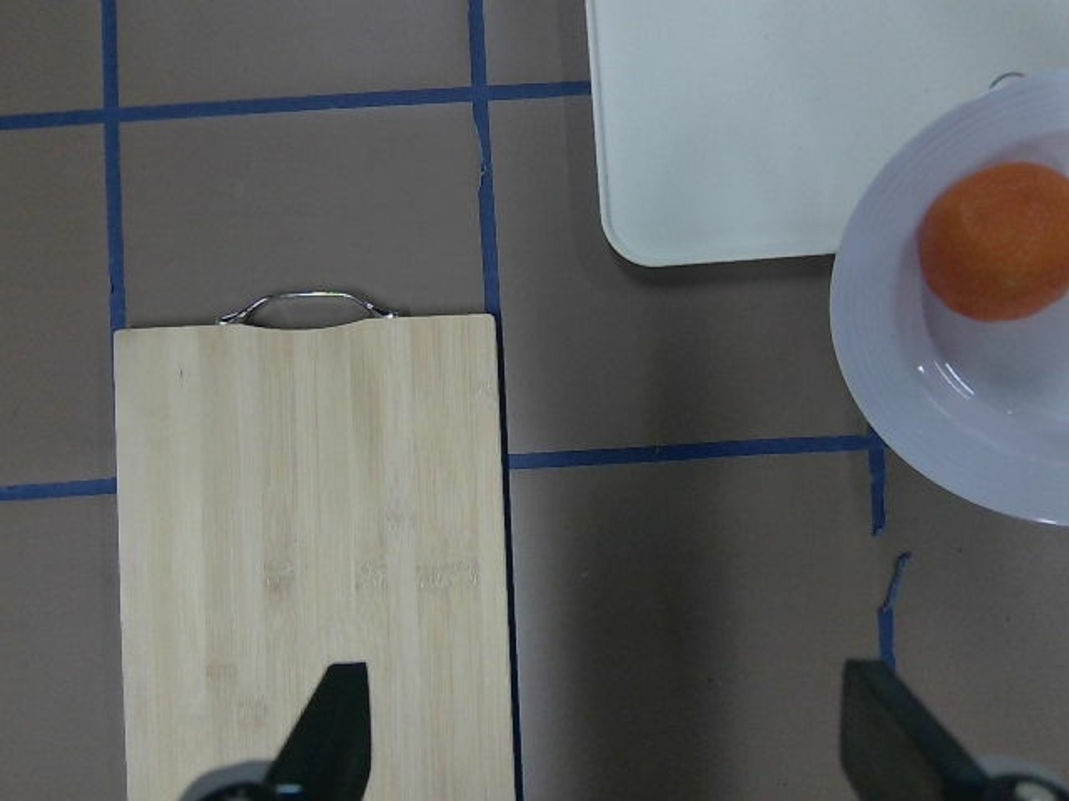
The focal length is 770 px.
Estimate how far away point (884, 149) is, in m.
0.49
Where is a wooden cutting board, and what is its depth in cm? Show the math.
Location: (313, 504)
Edge pixels: (121, 571), (505, 557)
Size in pixels = √((505 − 121)² + (571 − 557)²) = 384 px
True size ≈ 24.1 cm
Depth = focal length × true size / size in pixels = 770 × 24.1 / 384 = 48.3 cm
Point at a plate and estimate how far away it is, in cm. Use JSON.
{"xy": [966, 396], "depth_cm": 37.8}
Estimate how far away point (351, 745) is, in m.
0.13
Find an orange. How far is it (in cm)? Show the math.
Location: (993, 242)
Edge pixels: (993, 167), (993, 319)
Size in pixels = 319 − 167 = 152 px
True size ≈ 7.0 cm
Depth = focal length × true size / size in pixels = 770 × 7.0 / 152 = 35.5 cm
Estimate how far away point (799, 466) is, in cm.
49.1
